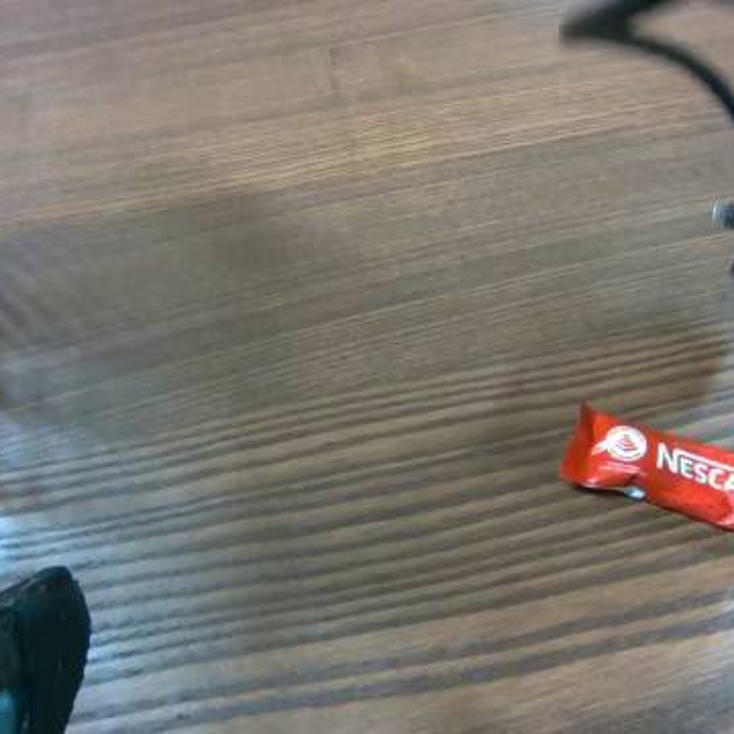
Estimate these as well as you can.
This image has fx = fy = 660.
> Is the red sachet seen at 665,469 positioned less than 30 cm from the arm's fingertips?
Yes.
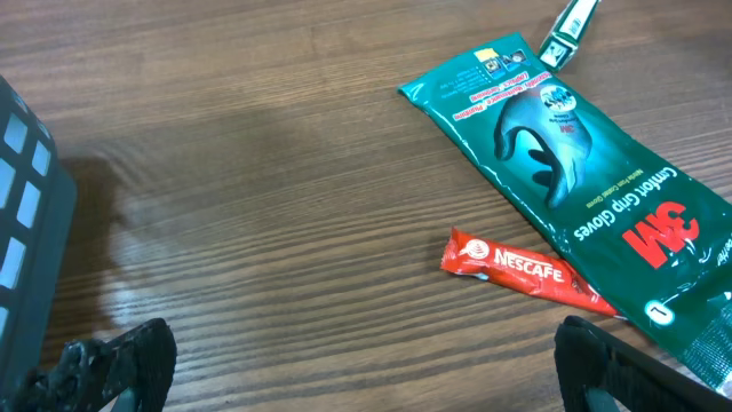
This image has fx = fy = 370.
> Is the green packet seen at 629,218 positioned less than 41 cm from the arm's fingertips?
Yes.
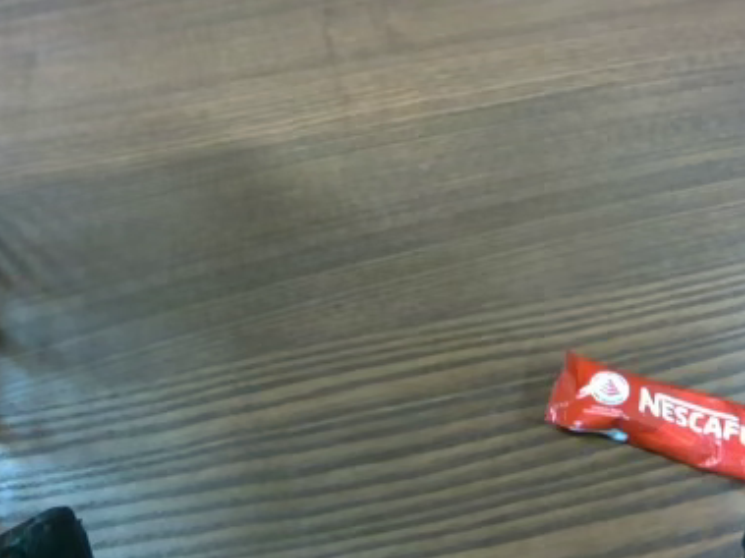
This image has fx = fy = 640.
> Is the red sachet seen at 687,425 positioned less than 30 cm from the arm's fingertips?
Yes.
